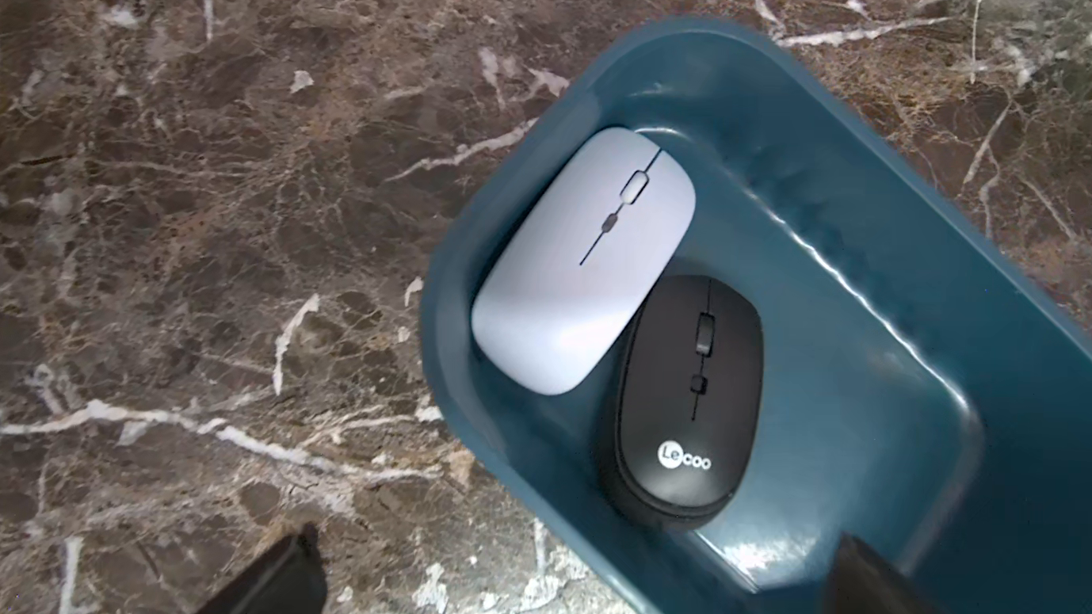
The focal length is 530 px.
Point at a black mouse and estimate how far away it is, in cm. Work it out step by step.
Position in the image: (673, 453)
Edges: (618, 386), (757, 419)
Apparent size = √((757 - 618)² + (419 - 386)²) = 143 px
Actual size ≈ 5.7 cm
Distance from the camera = focal length × actual size / apparent size = 530 × 5.7 / 143 = 21.1 cm
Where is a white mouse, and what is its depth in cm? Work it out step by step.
Position in the image: (589, 252)
Edges: (506, 373), (660, 148)
Apparent size = √((660 - 506)² + (373 - 148)²) = 273 px
Actual size ≈ 10.8 cm
Distance from the camera = focal length × actual size / apparent size = 530 × 10.8 / 273 = 21.0 cm
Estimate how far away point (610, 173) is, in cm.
21.9
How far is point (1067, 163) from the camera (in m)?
0.256
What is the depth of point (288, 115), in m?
0.236
